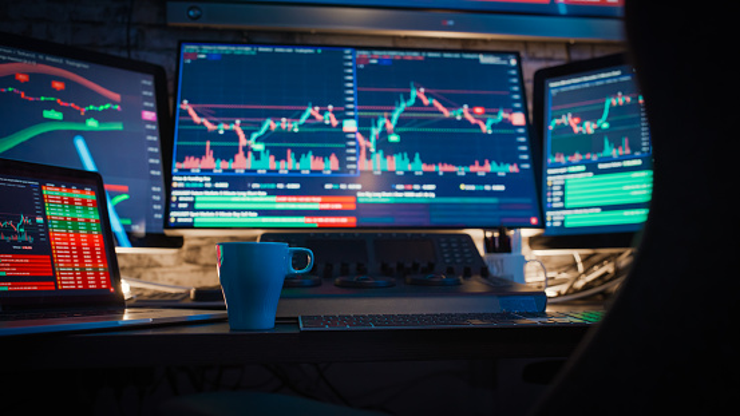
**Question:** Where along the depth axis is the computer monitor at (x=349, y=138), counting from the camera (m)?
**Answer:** It's about 1.263 meters away.

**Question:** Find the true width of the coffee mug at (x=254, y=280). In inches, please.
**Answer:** I'd estimate 4.2 inches.

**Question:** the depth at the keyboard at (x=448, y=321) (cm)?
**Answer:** Looks like 74.6 centimeters.

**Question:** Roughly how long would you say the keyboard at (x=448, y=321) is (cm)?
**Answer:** Roughly 34.6 centimeters at its longest.

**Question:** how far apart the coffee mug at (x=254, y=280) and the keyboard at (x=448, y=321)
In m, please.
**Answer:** Best guess: 0.228 meters.

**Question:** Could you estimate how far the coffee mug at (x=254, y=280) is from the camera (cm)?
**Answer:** It's about 75.6 centimeters away.

